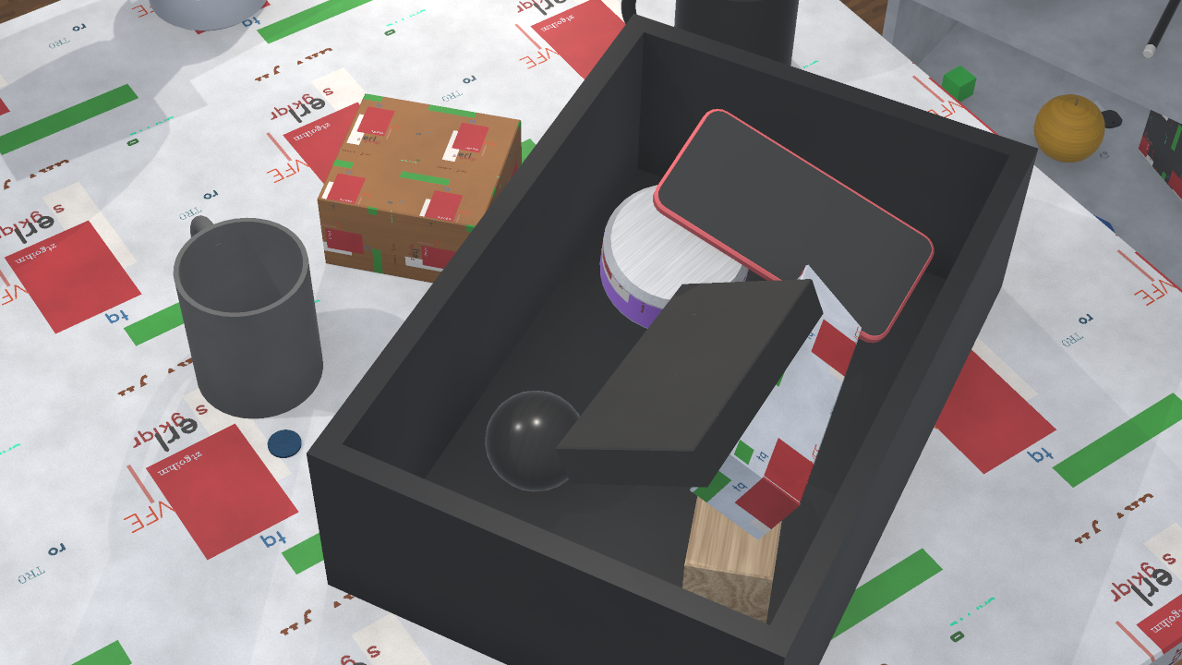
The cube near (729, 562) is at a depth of 39.8 in.
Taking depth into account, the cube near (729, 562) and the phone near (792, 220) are 8.0 in apart.
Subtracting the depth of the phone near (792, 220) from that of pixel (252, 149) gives 7.5 in.
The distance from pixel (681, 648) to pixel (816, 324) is 8.5 in.
